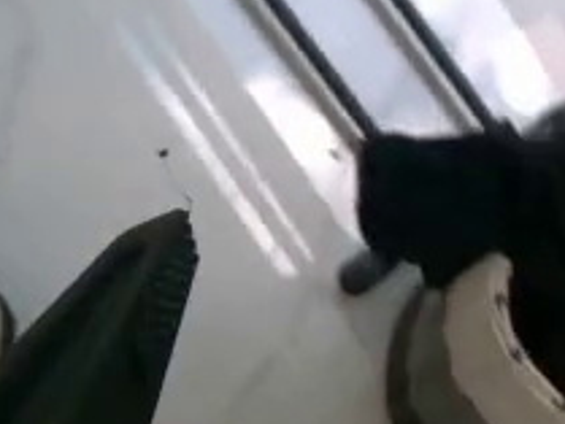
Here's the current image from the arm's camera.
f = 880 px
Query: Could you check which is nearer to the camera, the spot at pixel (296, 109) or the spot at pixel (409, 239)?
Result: spot at pixel (409, 239)
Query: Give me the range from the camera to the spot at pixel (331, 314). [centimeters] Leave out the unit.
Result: 101.5
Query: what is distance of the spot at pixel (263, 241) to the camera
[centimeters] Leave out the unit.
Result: 101.3
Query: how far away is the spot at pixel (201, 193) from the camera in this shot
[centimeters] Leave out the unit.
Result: 100.4
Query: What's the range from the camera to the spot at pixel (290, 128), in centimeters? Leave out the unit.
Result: 105.6
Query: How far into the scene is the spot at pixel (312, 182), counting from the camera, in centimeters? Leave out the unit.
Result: 104.6
